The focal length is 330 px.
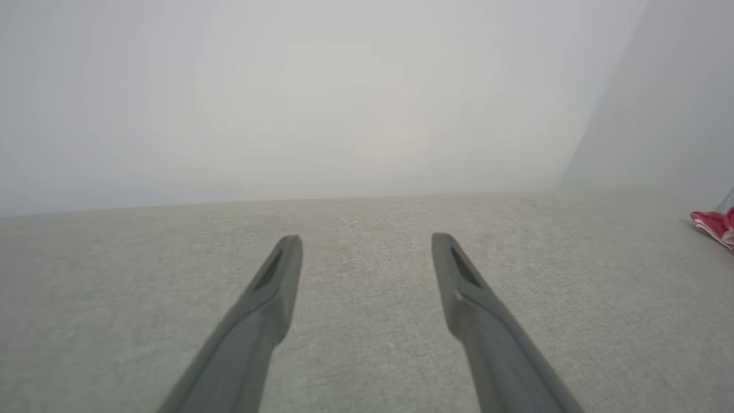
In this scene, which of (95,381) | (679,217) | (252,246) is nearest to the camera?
(95,381)

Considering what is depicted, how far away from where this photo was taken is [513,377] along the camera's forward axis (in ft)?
0.208

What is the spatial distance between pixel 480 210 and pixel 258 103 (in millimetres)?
300

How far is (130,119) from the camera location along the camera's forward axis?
1.242ft

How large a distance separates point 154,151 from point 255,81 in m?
0.156

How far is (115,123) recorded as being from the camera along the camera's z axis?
14.83 inches

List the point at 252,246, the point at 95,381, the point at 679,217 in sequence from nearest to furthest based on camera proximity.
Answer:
the point at 95,381, the point at 252,246, the point at 679,217

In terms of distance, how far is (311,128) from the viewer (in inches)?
17.83

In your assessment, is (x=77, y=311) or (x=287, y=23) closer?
(x=77, y=311)

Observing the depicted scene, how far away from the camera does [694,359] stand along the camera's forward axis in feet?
0.674

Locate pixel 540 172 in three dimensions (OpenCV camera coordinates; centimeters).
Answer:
(35.1, -6.8, 65.1)

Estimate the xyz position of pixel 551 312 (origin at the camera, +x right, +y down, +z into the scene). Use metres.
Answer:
(0.128, 0.074, 0.228)

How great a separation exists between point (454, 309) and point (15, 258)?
0.315m

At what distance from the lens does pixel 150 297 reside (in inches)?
8.31

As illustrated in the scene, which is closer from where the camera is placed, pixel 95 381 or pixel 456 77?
pixel 95 381

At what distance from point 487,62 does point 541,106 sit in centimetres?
15.3

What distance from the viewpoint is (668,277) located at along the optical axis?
273 millimetres

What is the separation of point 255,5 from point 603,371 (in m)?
0.449

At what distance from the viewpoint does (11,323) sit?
185 millimetres

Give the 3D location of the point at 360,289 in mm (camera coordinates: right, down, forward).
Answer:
(-4, 58, 232)

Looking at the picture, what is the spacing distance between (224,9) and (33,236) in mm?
279

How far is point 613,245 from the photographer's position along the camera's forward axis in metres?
0.304

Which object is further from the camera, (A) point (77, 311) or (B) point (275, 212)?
(B) point (275, 212)
